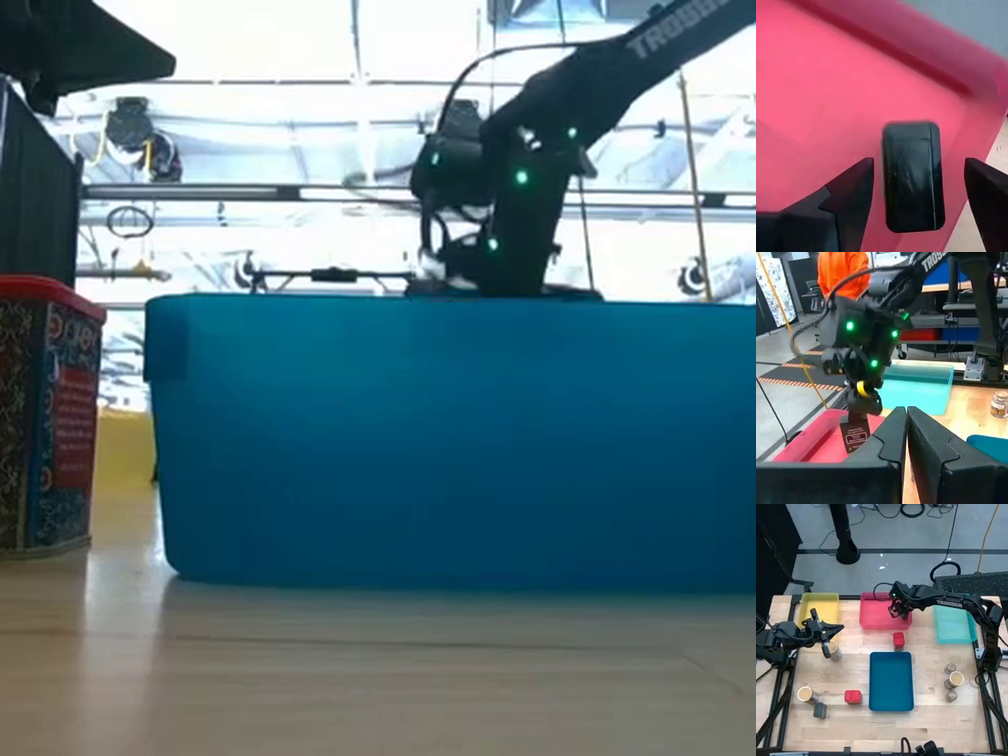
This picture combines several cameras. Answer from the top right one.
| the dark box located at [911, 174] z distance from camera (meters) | 0.115 |
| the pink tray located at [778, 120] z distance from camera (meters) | 0.199 |
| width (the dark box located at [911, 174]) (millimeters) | 29 |
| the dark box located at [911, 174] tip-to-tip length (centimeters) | 5.4 |
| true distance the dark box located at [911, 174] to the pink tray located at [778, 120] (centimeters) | 14.3 |
